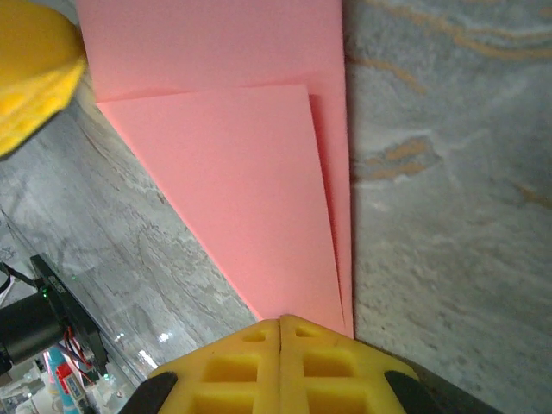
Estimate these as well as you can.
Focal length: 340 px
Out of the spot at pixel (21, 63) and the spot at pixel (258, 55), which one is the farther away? the spot at pixel (21, 63)
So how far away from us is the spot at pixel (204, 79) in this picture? 8.0 cm
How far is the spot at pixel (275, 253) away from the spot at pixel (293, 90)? 3.9 cm
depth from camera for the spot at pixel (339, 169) 6.3 cm
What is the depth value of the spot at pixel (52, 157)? 21.1 cm
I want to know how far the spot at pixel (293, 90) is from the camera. 6.4 cm
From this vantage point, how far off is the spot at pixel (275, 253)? 8.4 cm
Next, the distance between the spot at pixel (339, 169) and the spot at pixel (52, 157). 21.5 cm
